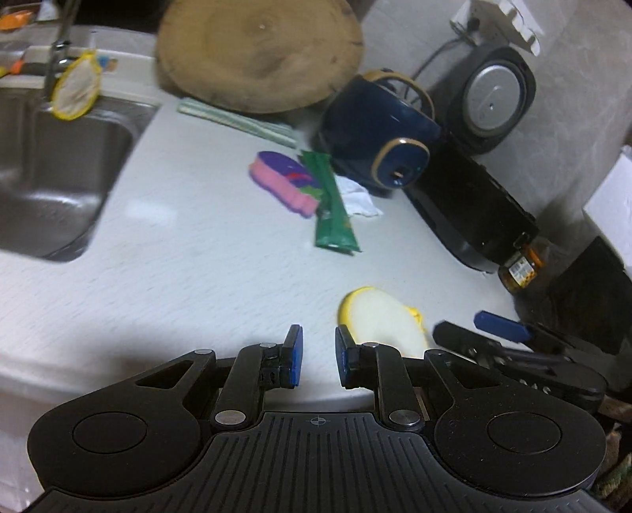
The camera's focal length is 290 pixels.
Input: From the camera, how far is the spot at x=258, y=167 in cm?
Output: about 37.4 cm
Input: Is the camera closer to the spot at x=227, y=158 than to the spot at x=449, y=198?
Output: yes
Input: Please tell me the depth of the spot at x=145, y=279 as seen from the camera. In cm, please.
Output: about 21.0 cm
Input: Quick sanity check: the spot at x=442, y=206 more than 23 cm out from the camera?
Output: yes
